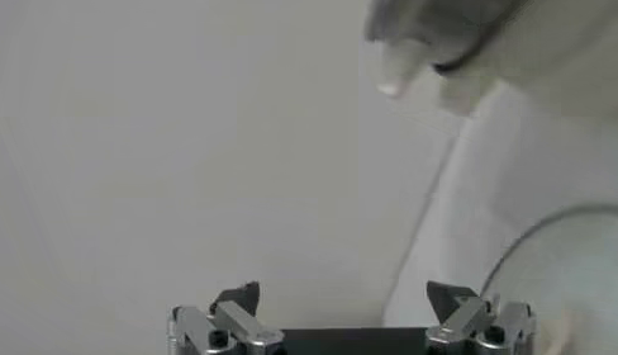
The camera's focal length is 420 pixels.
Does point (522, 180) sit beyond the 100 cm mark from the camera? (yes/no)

no

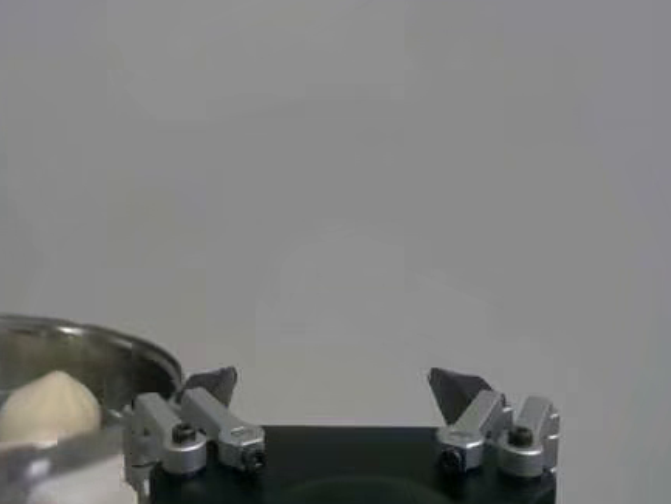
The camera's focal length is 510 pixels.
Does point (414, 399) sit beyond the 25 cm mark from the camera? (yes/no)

yes

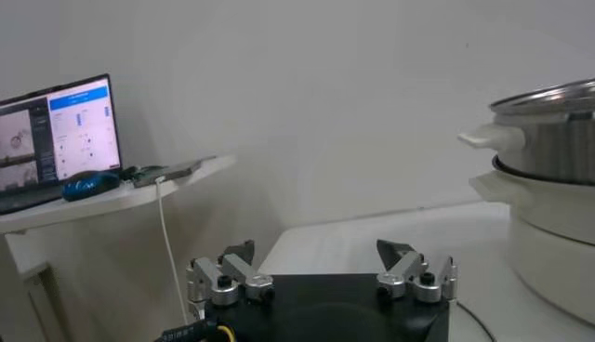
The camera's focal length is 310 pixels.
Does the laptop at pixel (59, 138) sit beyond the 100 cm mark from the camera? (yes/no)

no

